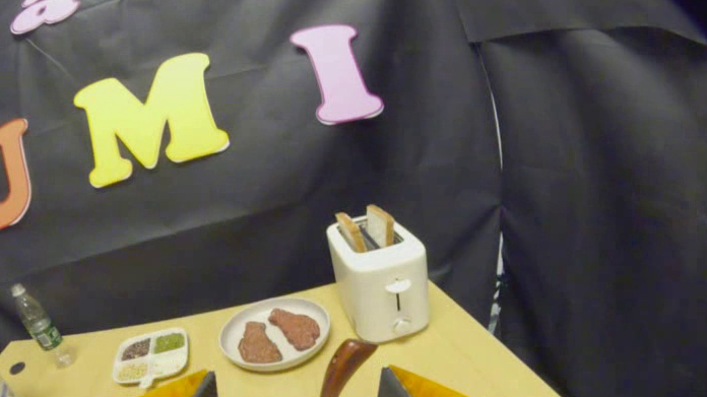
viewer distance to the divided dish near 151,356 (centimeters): 45.4
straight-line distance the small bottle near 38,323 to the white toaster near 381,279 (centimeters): 67.3
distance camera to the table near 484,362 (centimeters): 40.1
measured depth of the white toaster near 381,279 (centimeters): 45.8
